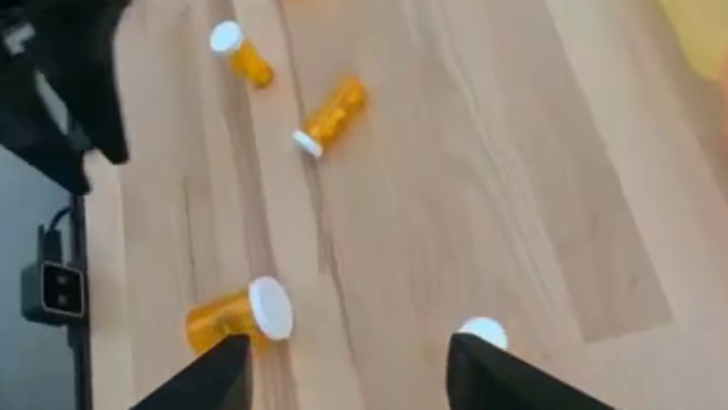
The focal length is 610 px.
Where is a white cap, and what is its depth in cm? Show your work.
Location: (268, 295)
Endpoints: (264, 278), (280, 341)
Apparent span = sqrt((280 - 264)^2 + (341 - 278)^2) = 65 px
True span: about 4.5 cm
Depth = focal length * true span / apparent span = 610 * 4.5 / 65 = 42.2 cm
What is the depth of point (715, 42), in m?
0.363
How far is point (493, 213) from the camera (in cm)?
39.7
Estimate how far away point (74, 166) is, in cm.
28.2
